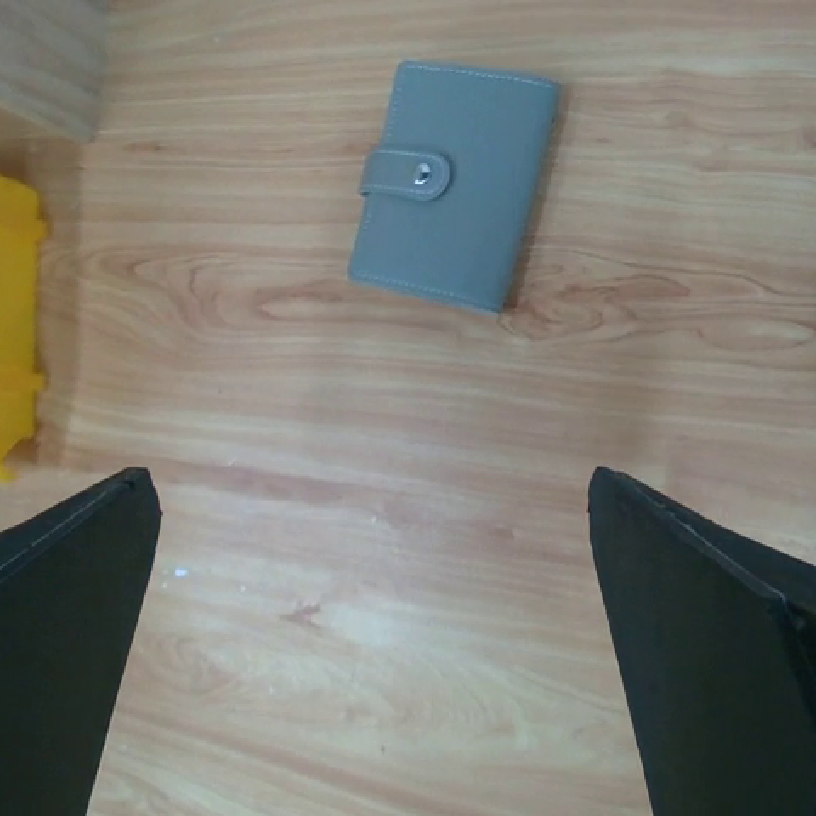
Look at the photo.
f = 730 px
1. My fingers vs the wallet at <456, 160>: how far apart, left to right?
43 millimetres to the right
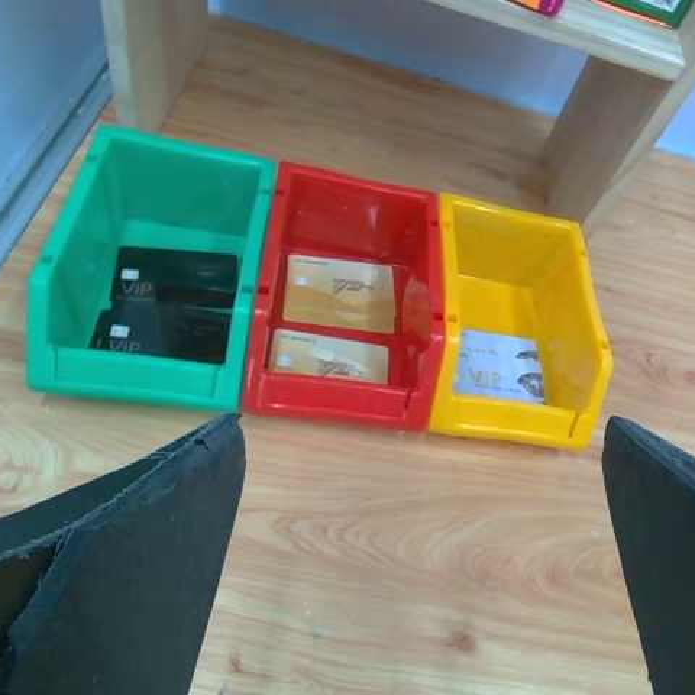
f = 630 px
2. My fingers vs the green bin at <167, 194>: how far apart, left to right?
193 millimetres to the left
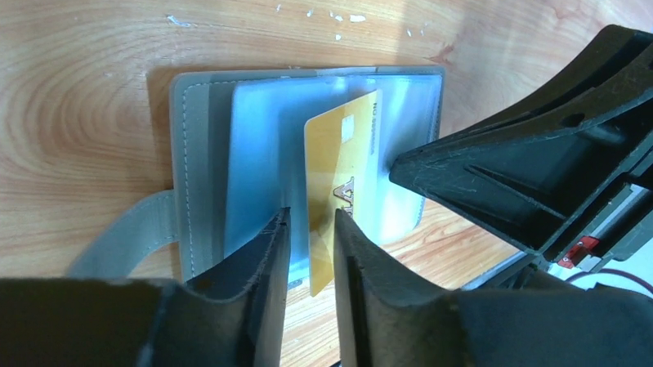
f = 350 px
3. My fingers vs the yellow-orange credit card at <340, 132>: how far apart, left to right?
12 millimetres to the right
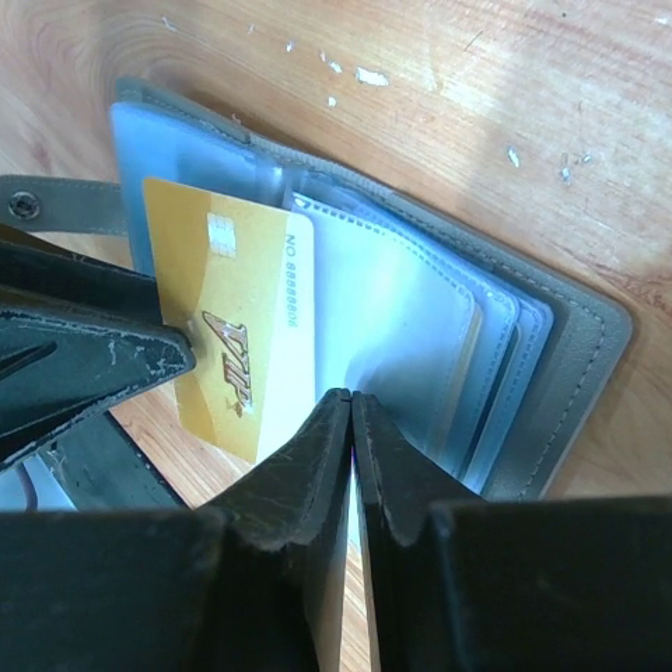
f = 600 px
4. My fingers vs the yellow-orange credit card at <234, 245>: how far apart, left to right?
26 millimetres to the left
